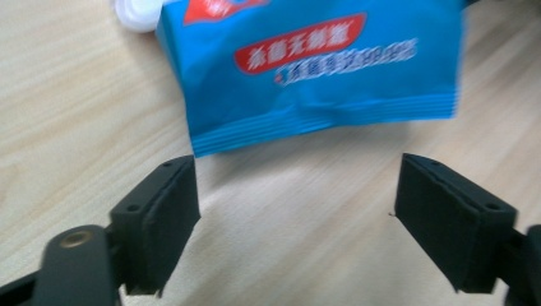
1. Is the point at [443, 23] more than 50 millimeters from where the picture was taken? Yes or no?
Yes
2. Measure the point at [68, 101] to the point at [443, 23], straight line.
Estimated: 180 millimeters.
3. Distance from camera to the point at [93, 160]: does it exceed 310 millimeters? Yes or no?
No
